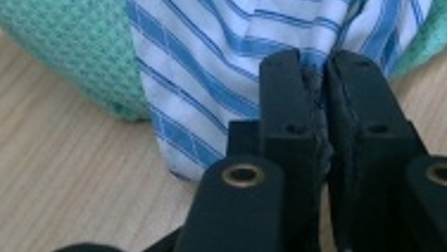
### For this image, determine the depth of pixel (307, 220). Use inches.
3.1 in

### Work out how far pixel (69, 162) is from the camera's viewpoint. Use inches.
5.1 in

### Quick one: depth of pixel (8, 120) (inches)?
5.4 in

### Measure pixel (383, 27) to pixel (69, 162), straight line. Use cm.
8.1 cm

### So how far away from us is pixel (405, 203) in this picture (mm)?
69 mm

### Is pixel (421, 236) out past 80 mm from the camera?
No

